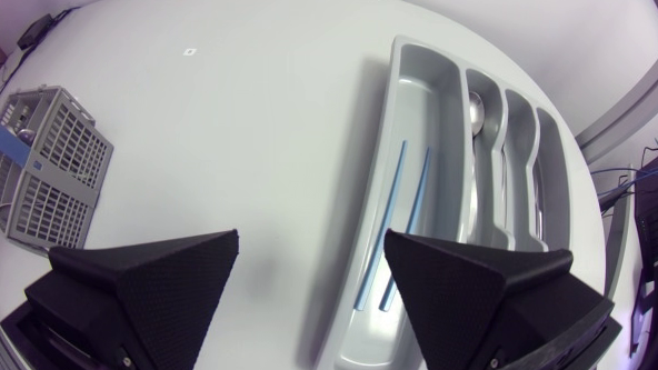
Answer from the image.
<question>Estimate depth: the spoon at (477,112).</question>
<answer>About 0.271 m</answer>
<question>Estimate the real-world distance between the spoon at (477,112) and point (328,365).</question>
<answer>About 0.313 m</answer>
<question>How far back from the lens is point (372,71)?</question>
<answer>About 0.300 m</answer>
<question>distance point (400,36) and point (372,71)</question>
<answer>About 0.063 m</answer>
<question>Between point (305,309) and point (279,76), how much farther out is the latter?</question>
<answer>About 0.082 m</answer>
